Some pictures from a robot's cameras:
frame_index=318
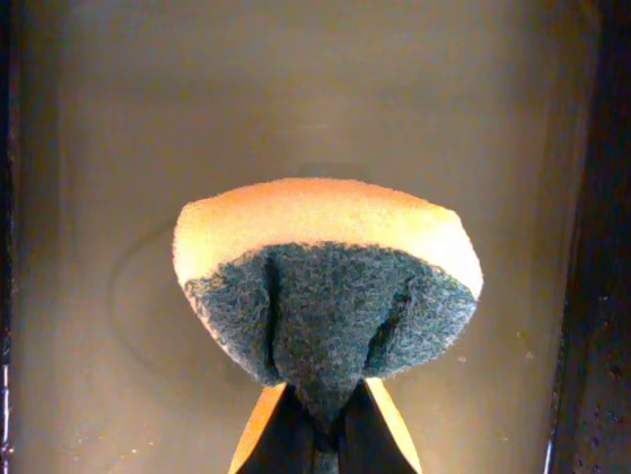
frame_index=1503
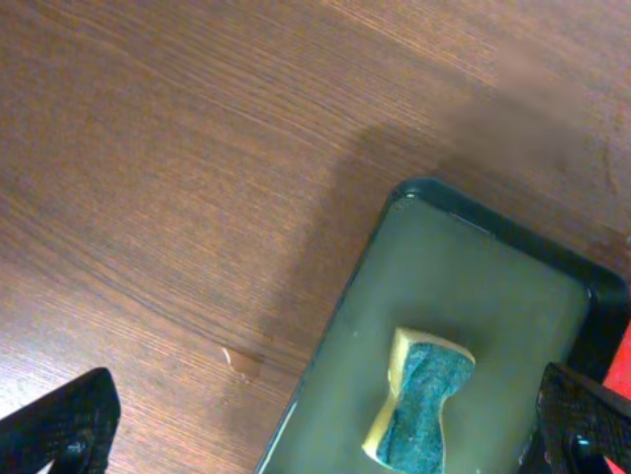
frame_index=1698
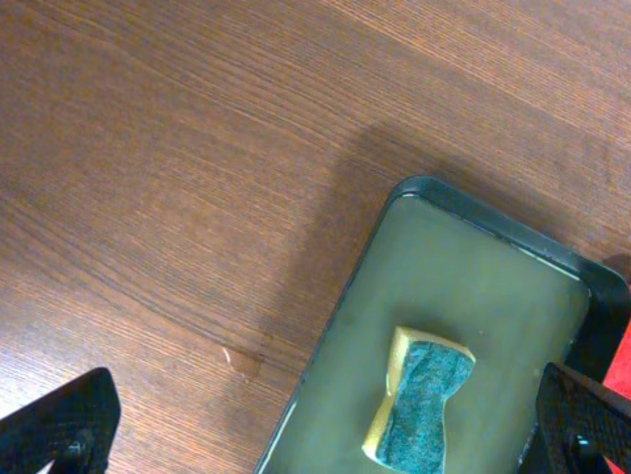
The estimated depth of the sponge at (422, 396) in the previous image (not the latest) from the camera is 292 mm.
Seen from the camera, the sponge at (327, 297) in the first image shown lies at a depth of 69 mm.
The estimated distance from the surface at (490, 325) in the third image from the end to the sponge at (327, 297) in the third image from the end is 90 mm.
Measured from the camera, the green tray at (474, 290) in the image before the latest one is 320 mm away.
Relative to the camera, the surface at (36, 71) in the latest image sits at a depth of 325 mm.
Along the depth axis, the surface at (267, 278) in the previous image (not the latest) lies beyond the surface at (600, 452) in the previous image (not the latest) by 246 mm.
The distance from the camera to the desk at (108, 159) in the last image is 323 mm.
